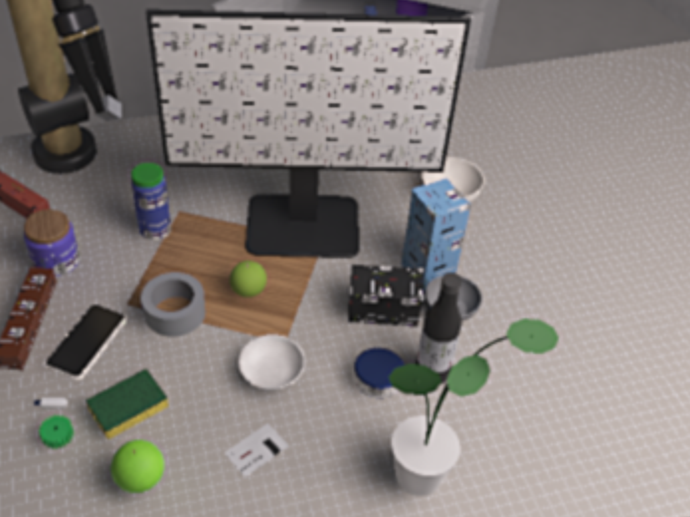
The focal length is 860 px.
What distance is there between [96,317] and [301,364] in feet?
1.230

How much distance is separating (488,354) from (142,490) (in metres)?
0.621

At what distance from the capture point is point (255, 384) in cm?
138.7

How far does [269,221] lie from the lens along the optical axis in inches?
65.95

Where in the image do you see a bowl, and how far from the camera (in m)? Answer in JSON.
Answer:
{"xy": [271, 362], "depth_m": 1.450}

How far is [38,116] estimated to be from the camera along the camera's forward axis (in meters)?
1.646

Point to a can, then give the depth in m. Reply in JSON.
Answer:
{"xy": [376, 372], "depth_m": 1.410}

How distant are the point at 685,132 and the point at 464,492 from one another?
3.518 feet

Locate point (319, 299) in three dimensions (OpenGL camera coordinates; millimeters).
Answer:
(-48, -74, -1559)

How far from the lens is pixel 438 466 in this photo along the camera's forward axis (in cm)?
123.6

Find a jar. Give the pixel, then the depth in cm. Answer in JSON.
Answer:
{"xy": [50, 241], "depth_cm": 149.5}

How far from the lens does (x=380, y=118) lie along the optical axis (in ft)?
4.898

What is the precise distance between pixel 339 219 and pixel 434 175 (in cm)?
23.3

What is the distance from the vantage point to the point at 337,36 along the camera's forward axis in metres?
1.374

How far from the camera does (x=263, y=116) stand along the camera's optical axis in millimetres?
1484

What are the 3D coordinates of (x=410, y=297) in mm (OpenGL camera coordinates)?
(111, -66, -1473)

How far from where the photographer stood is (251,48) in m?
1.386
